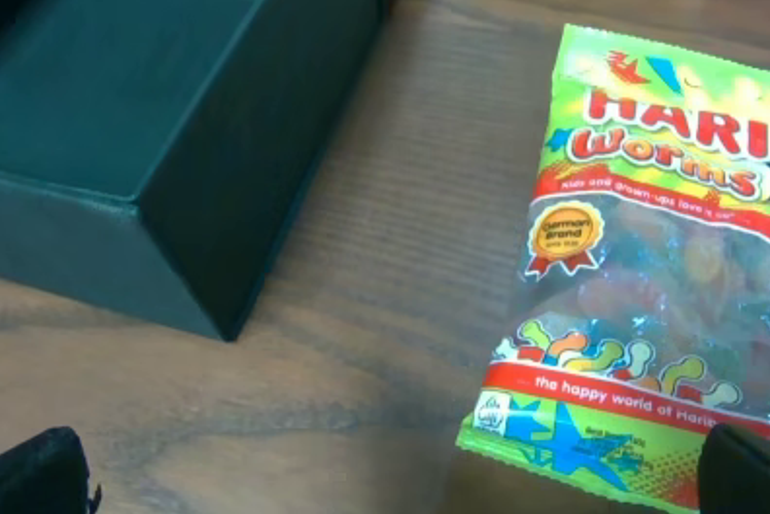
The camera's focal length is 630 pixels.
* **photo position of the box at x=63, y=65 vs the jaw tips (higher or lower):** higher
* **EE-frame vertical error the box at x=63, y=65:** 0.024m up
